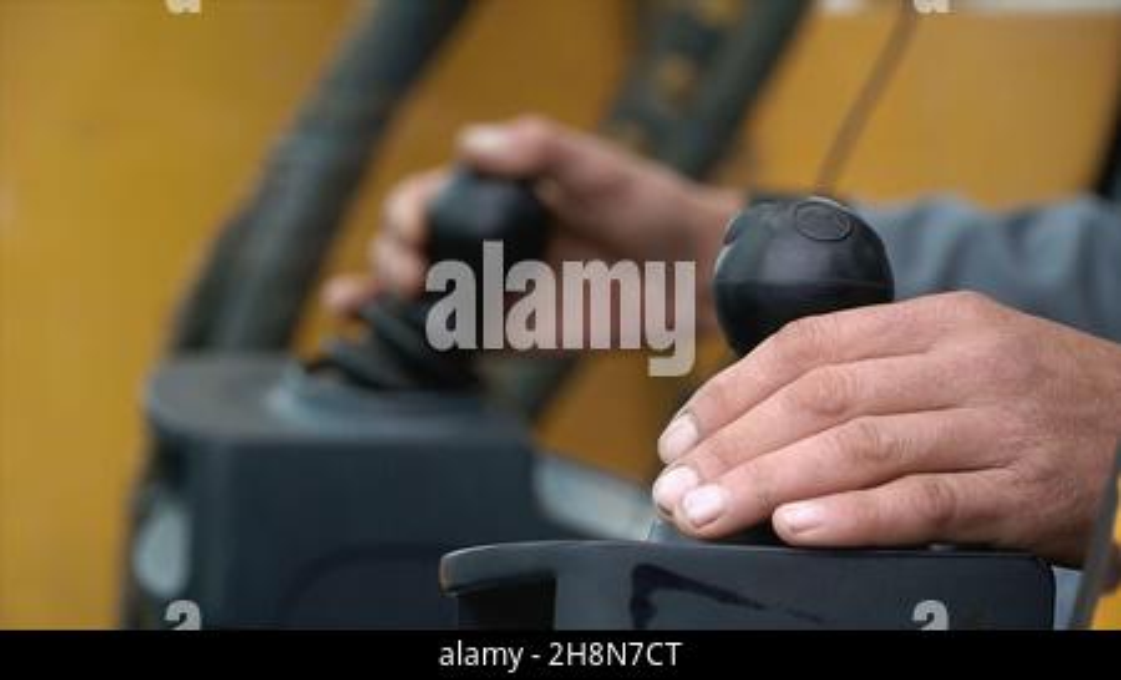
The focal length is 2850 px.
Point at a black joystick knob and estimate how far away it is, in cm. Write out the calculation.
Position in the image: (790, 282)
Endpoints: (673, 541), (828, 200)
Size in pixels = √((828 − 673)² + (541 − 200)²) = 375 px
Actual size ≈ 10.0 cm
Depth = focal length × actual size / size in pixels = 2850 × 10.0 / 375 = 76.0 cm
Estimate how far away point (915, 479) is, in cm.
74.0
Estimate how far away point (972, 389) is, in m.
0.75
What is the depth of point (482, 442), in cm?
112.3
